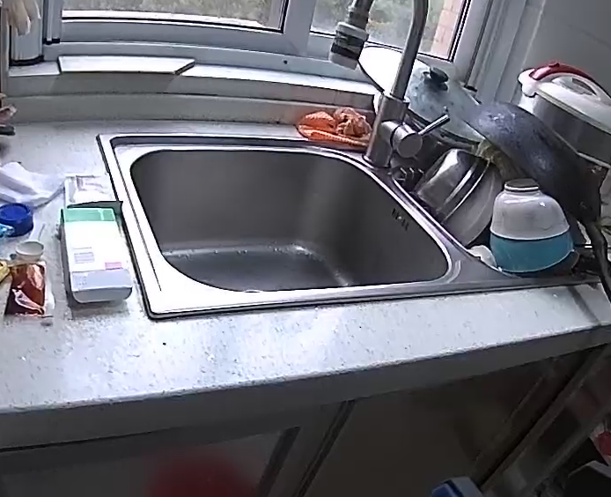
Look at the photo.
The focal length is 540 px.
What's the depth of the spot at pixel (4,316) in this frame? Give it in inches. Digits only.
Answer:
15.6
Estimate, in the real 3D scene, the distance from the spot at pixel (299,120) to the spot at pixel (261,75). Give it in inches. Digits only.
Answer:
4.1
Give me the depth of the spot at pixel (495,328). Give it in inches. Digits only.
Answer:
22.7
